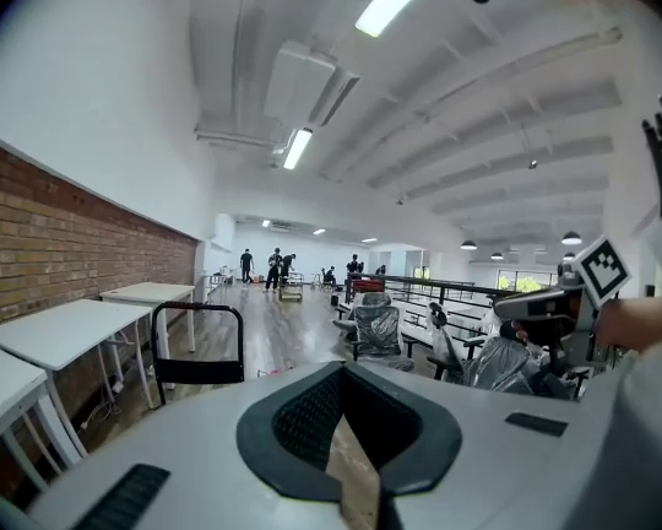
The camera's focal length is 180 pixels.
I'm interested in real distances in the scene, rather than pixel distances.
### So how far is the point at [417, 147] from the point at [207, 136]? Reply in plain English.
Best guess: 3.65 m.

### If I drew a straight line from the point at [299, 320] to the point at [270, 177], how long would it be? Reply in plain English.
The distance is about 3.28 m.

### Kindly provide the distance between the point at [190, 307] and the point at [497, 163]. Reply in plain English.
Estimated: 5.51 m.

